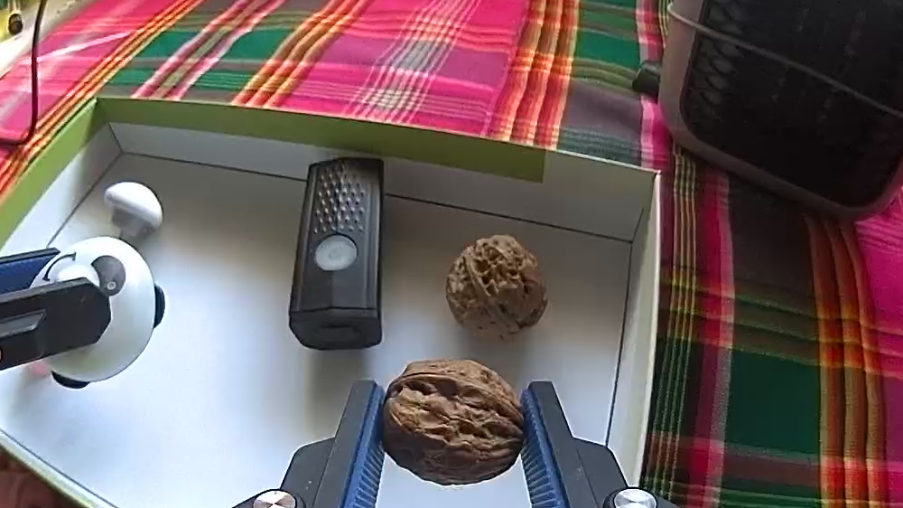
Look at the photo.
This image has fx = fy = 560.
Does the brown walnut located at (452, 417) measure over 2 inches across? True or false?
False
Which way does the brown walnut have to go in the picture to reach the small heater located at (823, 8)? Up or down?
Up
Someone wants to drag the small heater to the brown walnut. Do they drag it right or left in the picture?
Left
